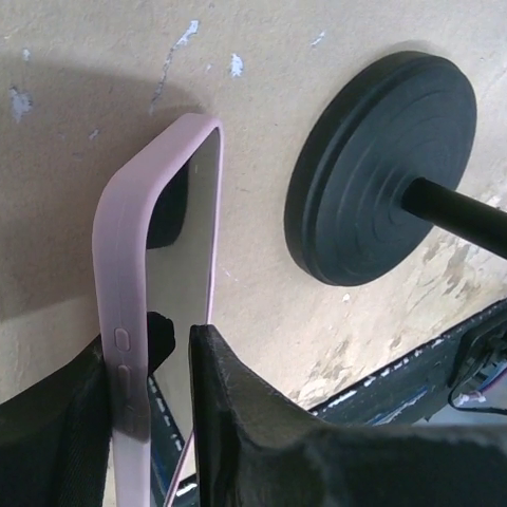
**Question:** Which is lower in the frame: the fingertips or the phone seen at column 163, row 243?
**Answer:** The fingertips.

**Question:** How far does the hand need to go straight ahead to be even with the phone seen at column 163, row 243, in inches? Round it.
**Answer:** 1 in.

